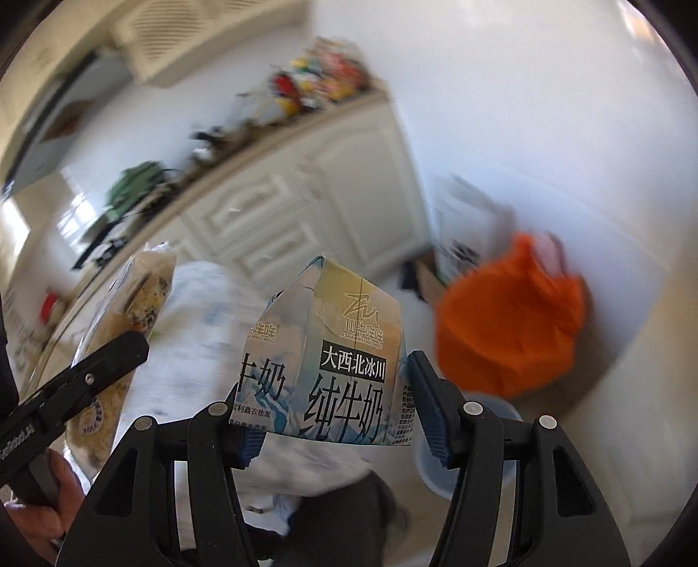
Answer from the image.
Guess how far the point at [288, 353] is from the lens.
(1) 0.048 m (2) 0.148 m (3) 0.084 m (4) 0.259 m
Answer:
3
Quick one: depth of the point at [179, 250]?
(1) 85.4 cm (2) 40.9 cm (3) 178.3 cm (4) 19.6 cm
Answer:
1
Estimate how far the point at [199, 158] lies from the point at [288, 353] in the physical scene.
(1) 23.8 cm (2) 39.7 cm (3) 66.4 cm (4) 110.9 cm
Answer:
4
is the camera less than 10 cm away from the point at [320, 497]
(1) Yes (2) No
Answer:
2
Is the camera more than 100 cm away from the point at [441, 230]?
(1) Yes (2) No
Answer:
2
